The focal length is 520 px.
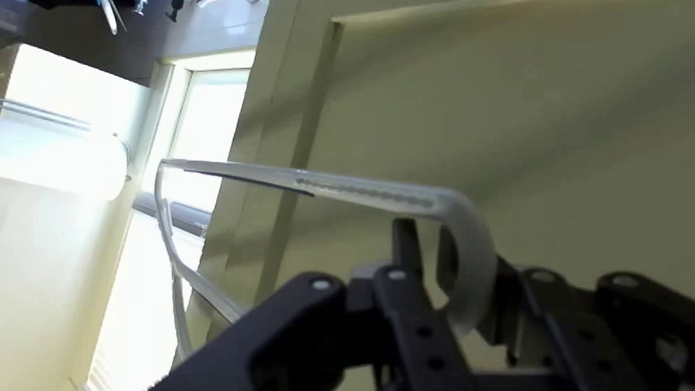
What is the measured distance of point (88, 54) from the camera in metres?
1.674

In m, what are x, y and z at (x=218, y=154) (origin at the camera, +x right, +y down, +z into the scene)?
(-0.304, -0.096, 1.202)

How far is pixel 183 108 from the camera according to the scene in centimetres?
137.7

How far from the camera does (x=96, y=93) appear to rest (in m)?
1.309

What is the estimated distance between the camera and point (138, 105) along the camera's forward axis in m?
1.386

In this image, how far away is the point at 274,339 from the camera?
0.332ft

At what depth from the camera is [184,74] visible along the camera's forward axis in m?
1.368

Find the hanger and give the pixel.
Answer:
(367, 191)

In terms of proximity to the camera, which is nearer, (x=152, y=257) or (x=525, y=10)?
(x=525, y=10)

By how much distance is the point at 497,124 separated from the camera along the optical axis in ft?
0.751

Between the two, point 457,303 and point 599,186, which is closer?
point 457,303

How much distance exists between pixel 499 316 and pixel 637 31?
0.131 metres

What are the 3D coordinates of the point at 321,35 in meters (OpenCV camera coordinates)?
(-0.017, -0.100, 0.324)

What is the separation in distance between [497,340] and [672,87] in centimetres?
11.6

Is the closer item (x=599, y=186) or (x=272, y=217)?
(x=599, y=186)

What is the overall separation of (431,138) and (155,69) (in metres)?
1.313

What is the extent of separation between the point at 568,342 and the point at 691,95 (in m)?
0.128

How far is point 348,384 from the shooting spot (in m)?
0.258
